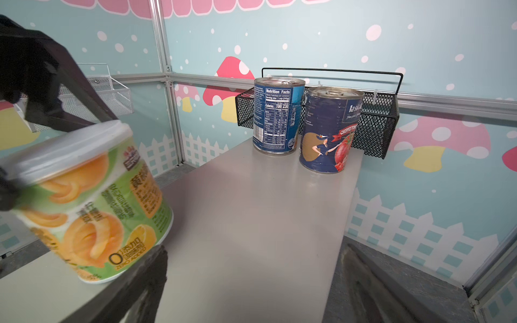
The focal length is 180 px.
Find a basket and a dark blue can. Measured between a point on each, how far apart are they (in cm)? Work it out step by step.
Basket: pixel (374, 147), depth ≈ 35.7 cm
Dark blue can: pixel (334, 104), depth ≈ 22.9 cm
Difference across the image ≈ 14.3 cm
Depth difference = 35.7 - 22.9 = 12.8 cm
Total distance = √(difference across the image² + depth difference²) = √(14.3² + 12.8²) = 19.2 cm
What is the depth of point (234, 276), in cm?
14.2
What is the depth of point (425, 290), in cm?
46.9
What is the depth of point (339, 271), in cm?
50.1
